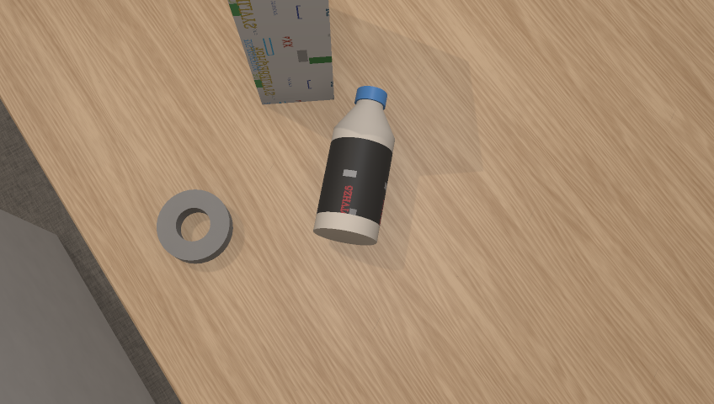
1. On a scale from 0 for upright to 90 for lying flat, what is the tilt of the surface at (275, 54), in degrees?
0
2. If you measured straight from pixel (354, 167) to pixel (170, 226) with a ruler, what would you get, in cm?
18.1
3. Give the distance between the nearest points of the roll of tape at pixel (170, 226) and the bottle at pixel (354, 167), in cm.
7.9
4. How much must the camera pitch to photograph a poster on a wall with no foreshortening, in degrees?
76
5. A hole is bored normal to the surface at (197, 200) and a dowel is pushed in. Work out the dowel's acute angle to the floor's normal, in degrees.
0
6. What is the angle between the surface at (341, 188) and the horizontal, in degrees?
19
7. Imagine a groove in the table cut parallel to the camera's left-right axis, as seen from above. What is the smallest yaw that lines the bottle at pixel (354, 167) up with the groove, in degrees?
80
